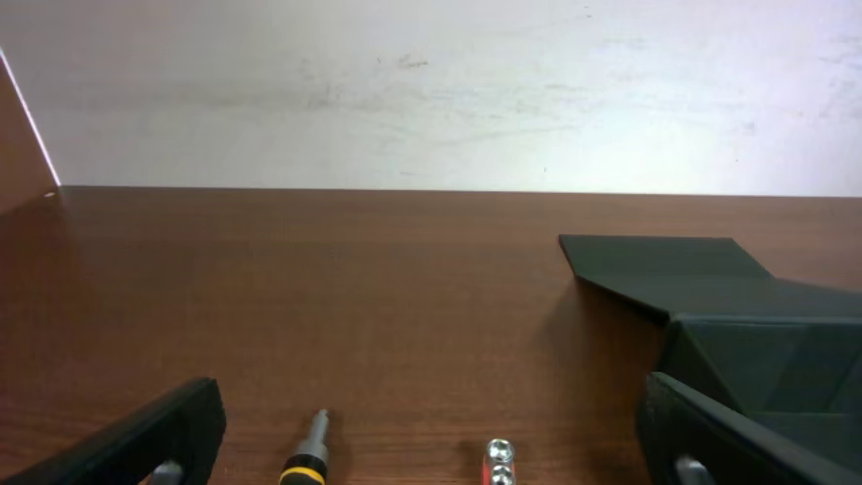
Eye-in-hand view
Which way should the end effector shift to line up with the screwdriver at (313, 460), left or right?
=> My answer: left.
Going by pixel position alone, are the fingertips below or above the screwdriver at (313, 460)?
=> In the photo, the fingertips are above the screwdriver at (313, 460).
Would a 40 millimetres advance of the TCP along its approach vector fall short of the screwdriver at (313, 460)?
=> yes
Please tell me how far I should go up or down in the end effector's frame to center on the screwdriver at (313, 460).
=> Move the gripper 143 millimetres down.
